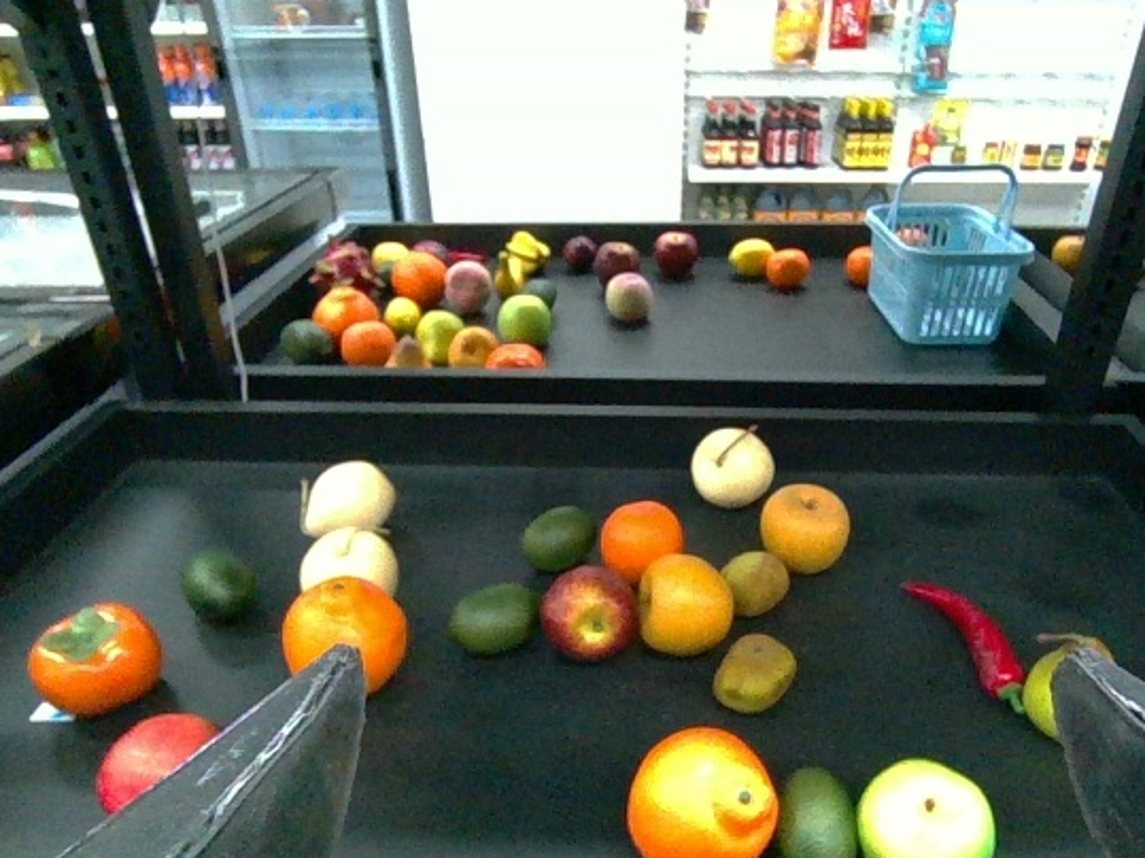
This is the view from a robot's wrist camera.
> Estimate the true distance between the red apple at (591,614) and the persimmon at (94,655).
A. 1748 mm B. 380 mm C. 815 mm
B
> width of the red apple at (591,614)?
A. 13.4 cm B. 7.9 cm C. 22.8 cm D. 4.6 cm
B
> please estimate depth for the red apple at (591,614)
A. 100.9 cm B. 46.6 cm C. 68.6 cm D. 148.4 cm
C
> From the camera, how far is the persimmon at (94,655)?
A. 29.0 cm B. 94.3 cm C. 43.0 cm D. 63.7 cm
D
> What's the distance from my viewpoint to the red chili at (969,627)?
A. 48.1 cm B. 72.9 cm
B
